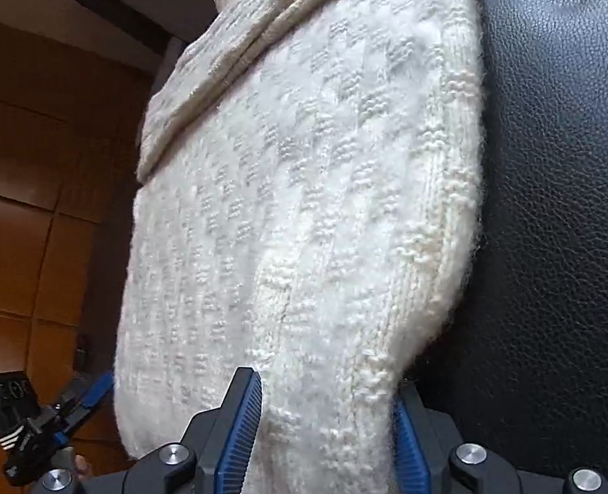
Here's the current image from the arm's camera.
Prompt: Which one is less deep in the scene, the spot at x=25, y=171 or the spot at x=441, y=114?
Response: The spot at x=441, y=114.

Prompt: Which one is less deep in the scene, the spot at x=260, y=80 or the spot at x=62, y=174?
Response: The spot at x=260, y=80.

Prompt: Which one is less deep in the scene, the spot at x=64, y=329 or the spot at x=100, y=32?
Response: The spot at x=64, y=329.

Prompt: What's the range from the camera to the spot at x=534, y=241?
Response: Around 101 millimetres.

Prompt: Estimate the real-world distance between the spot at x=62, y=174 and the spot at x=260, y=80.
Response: Around 1338 millimetres.

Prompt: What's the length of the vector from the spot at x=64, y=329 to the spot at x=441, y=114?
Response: Around 1376 millimetres.

